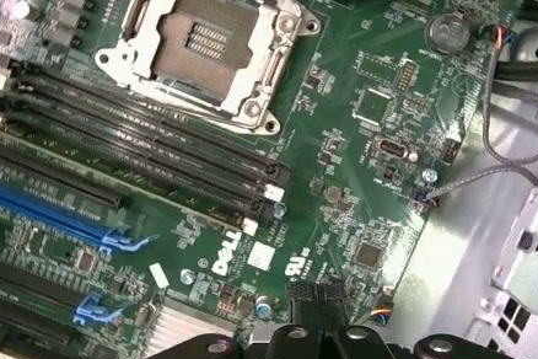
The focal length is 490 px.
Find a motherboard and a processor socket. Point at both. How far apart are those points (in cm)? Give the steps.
Motherboard: pixel (165, 116), depth ~ 25.4 cm
Processor socket: pixel (209, 36), depth ~ 25.1 cm
Gap across the image ~ 4.8 cm
Depth gap = 25.4 - 25.1 = 0.3 cm
Total distance = sqrt(gap across the image**2 + depth gap**2) = sqrt(4.8**2 + 0.3**2) = 4.8 cm
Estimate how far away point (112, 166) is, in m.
0.258
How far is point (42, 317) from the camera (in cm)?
26.6
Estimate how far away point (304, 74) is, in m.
0.254
